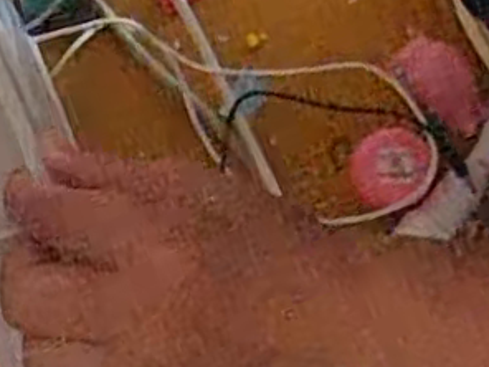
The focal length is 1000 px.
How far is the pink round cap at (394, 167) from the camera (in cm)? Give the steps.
Edge pixels: (349, 160), (439, 160)
Real span: about 5.0 cm
Span in pixels = 439 - 349 = 90 px
Depth = focal length * real span / span in pixels = 1000 * 5.0 / 90 = 55.6 cm
